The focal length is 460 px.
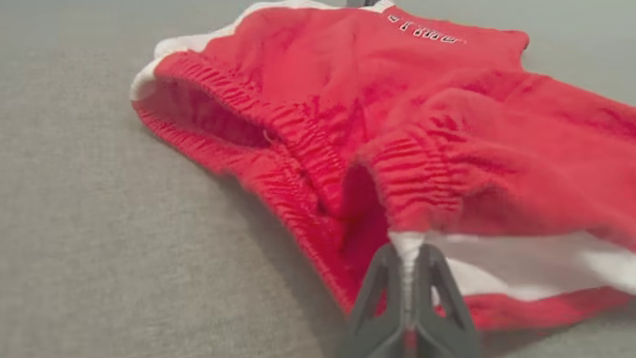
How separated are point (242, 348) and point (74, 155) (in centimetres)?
11.7

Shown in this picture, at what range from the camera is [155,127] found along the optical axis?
22.1 centimetres

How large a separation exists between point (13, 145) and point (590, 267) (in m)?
0.234

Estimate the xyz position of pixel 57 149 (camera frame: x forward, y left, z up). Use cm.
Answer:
(21.4, 10.5, 1.1)

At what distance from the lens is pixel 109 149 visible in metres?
0.217

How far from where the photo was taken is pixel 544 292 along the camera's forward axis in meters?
0.151

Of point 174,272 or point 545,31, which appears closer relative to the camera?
point 174,272

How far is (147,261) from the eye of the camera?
0.558 feet

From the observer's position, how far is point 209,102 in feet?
0.685

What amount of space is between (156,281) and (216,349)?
0.033m

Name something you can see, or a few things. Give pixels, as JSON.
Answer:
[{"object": "red shorts", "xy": [530, 150]}]

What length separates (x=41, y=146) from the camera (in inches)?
8.48

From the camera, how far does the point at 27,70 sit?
267 millimetres

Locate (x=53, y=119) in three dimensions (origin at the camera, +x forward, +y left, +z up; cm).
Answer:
(23.2, 11.4, 2.5)

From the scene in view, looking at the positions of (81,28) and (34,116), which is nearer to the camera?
(34,116)

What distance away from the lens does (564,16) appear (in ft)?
2.589

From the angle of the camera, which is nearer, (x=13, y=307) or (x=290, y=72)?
(x=13, y=307)

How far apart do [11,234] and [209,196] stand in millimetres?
65
